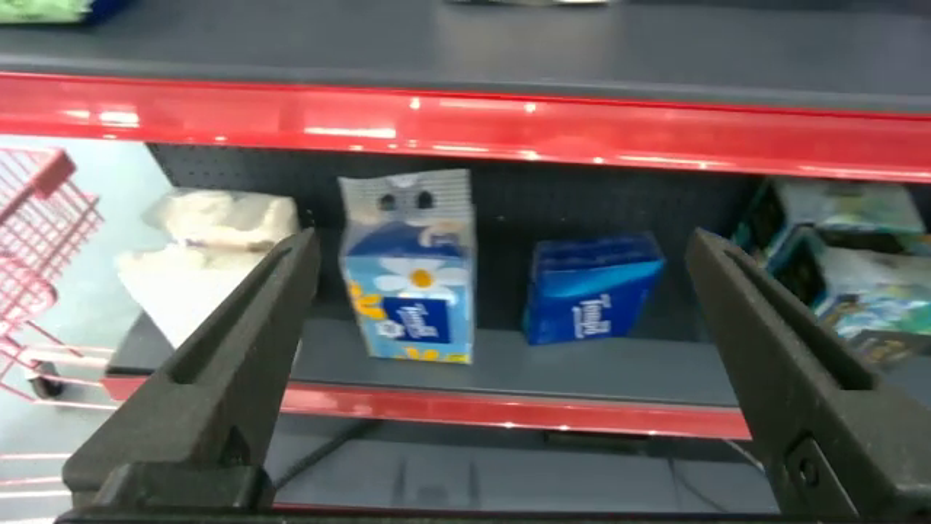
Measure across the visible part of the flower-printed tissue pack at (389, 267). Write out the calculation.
Real size ≈ 14.0 cm
Opposite edges: (342, 269), (473, 266)
Size in the image = √((473 - 342)² + (269 - 266)²) = 131 px
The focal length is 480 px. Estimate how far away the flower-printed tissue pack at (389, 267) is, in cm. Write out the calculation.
Depth = focal length × real size / size in the image = 480 × 14.0 / 131 = 51.3 cm
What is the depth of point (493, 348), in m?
0.649
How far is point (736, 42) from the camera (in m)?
0.341
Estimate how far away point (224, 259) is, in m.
0.559
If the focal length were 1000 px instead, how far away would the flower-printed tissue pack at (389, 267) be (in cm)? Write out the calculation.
Depth = focal length × real size / size in the image = 1000 × 14.0 / 131 = 106.9 cm
